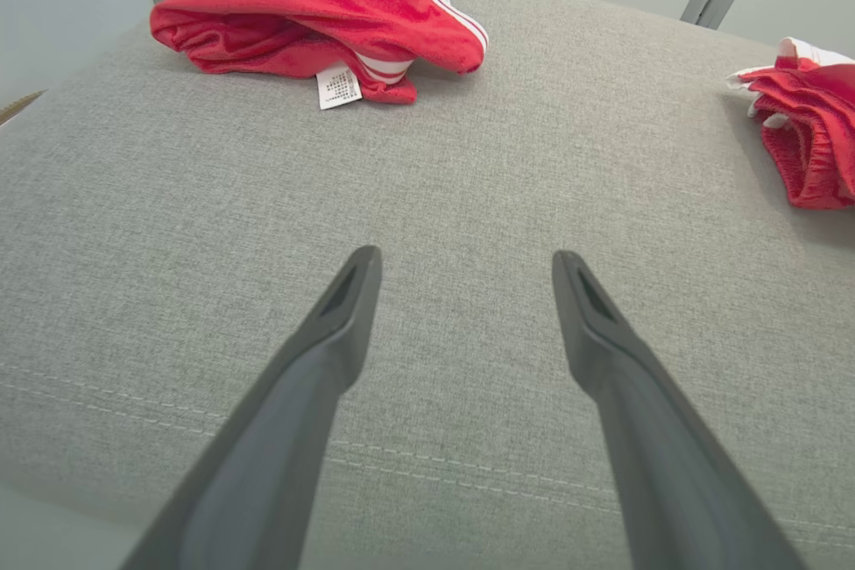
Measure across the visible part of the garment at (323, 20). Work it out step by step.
Physical size: about 19.3 cm
Endpoints: (151, 20), (474, 20)
Apparent size = 474 - 151 = 323 px
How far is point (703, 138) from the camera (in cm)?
28.9
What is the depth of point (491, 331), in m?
0.196
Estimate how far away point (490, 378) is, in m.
0.188
